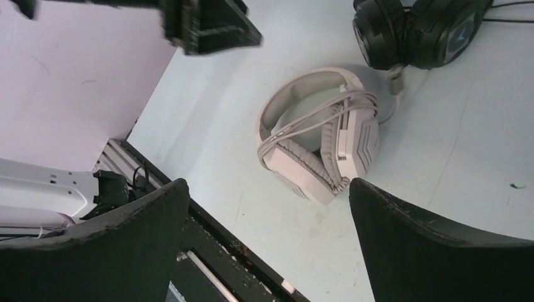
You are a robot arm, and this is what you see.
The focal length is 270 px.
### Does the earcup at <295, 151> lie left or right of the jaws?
right

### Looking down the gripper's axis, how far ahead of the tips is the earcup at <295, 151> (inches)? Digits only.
5.4

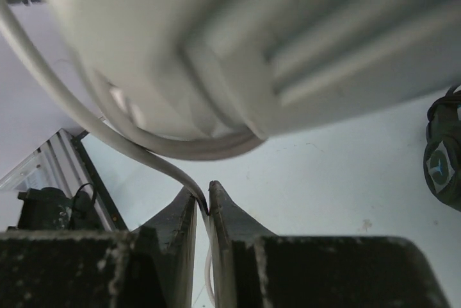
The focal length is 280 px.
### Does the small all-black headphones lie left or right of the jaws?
right

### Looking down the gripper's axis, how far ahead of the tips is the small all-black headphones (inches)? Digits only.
4.7

